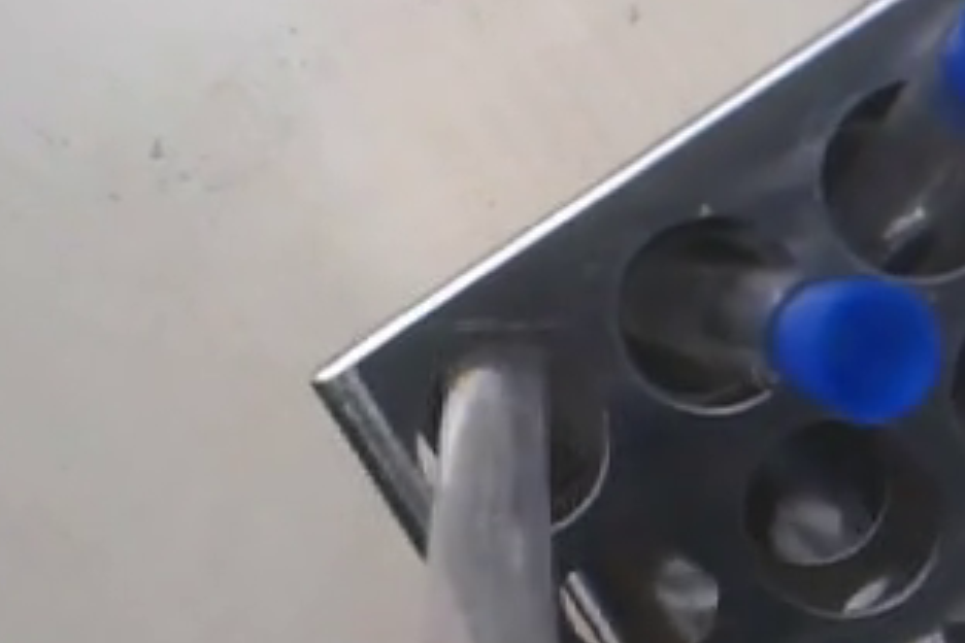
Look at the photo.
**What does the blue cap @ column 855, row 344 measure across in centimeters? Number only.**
1.5

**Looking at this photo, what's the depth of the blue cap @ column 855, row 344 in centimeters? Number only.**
12.8

